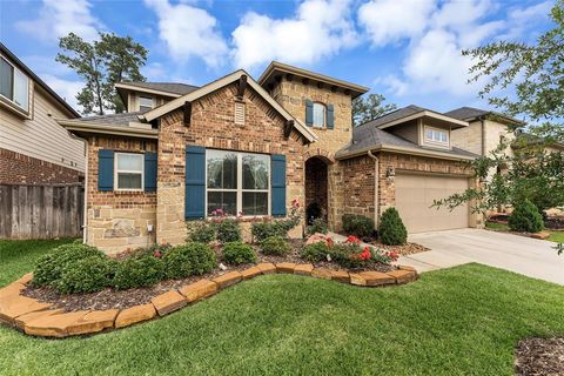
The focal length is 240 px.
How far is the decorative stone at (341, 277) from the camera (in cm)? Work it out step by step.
Opposite edges: (331, 274), (350, 278)
Real span: about 32.7 cm
Span in pixels = sqrt((350 - 331)^2 + (278 - 274)^2) = 19 px
Distance from the camera = focal length * real span / span in pixels = 240 * 32.7 / 19 = 413.1 cm
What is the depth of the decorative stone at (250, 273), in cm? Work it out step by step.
Opposite edges: (242, 276), (260, 269)
Real span: about 33.2 cm
Span in pixels = sqrt((260 - 242)^2 + (276 - 269)^2) = 19 px
Distance from the camera = focal length * real span / span in pixels = 240 * 33.2 / 19 = 419.4 cm
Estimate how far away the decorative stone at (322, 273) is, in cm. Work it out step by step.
Opposite edges: (312, 272), (331, 275)
Real span: about 34.5 cm
Span in pixels = sqrt((331 - 312)^2 + (275 - 272)^2) = 19 px
Distance from the camera = focal length * real span / span in pixels = 240 * 34.5 / 19 = 435.8 cm
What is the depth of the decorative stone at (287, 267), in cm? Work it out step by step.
Opposite edges: (275, 265), (295, 267)
Real span: about 36.4 cm
Span in pixels = sqrt((295 - 275)^2 + (267 - 265)^2) = 20 px
Distance from the camera = focal length * real span / span in pixels = 240 * 36.4 / 20 = 436.8 cm
